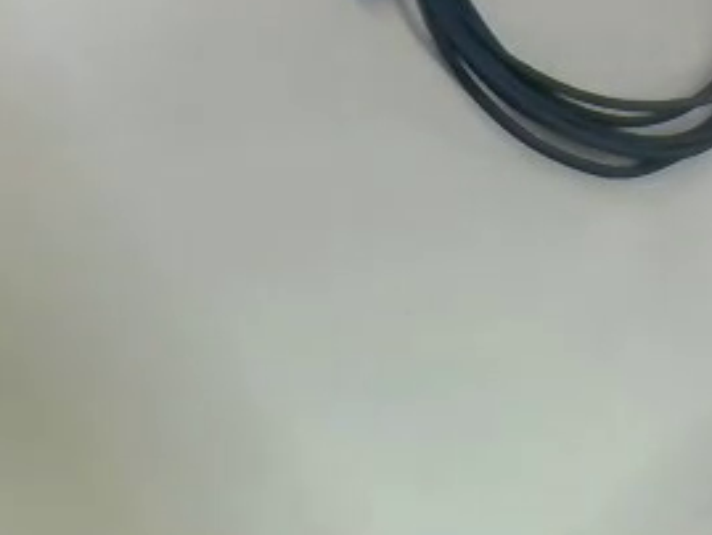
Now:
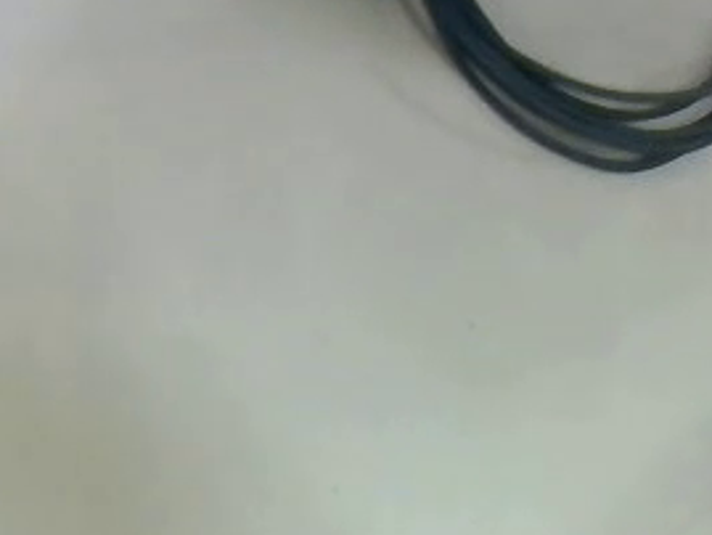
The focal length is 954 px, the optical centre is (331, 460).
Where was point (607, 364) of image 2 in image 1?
[605, 369]
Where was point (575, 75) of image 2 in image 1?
[572, 82]
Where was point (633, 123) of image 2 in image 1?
[630, 129]
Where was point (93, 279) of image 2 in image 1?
[92, 284]
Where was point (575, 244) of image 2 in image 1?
[573, 250]
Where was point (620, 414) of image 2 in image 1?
[618, 419]
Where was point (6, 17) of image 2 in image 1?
[6, 21]
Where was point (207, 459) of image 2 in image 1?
[206, 464]
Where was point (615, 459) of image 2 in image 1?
[613, 464]
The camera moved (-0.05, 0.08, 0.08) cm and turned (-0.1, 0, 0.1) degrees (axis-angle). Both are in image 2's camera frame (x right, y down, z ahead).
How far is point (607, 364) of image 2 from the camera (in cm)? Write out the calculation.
In image 1: (605, 369)
Lens distortion: too large to triangulate
Depth by eye ≈ 32.9 cm
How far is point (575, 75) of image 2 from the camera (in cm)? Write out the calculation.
In image 1: (572, 82)
Lens distortion: too large to triangulate
Depth by eye ≈ 33.4 cm
